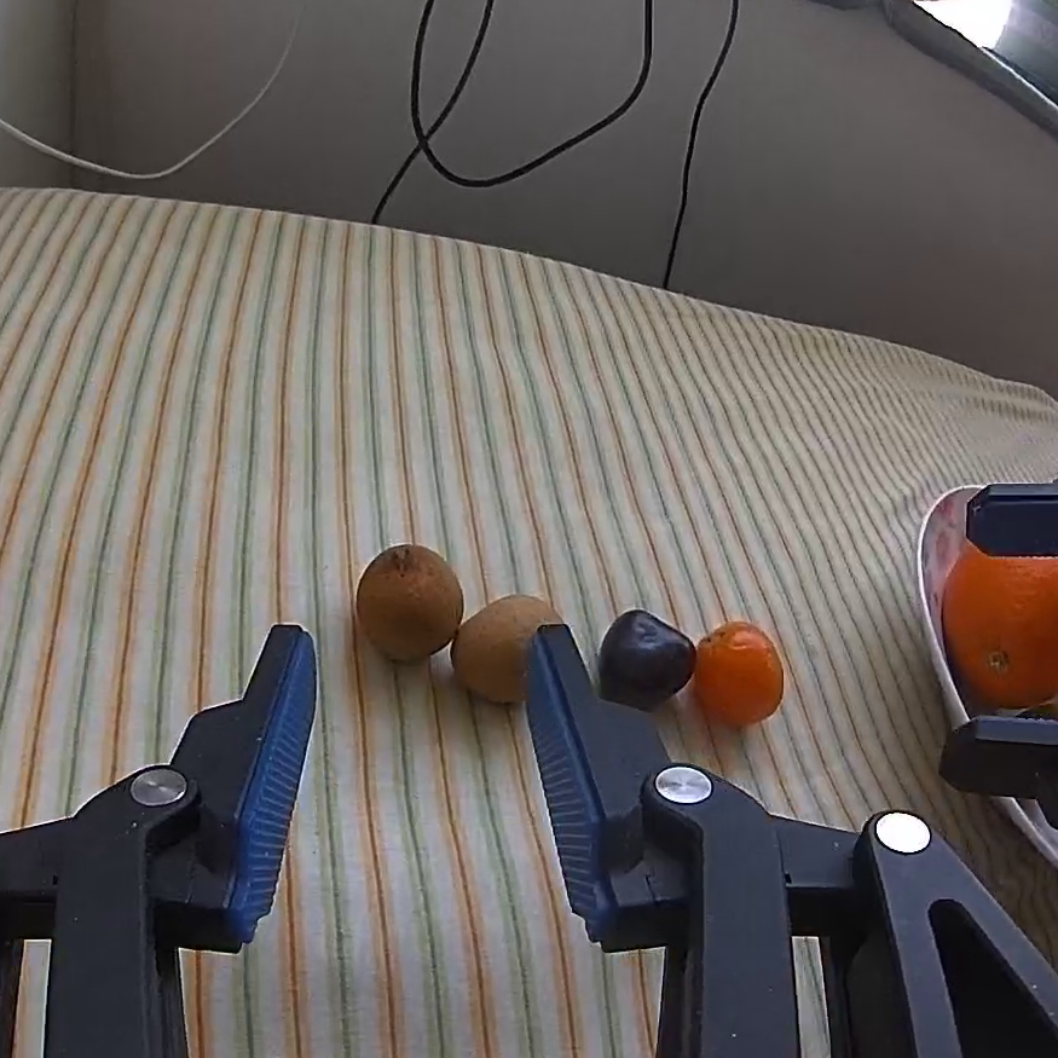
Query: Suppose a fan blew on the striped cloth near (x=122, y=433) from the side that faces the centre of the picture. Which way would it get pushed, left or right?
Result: left
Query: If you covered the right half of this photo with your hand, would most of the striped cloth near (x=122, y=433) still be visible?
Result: yes
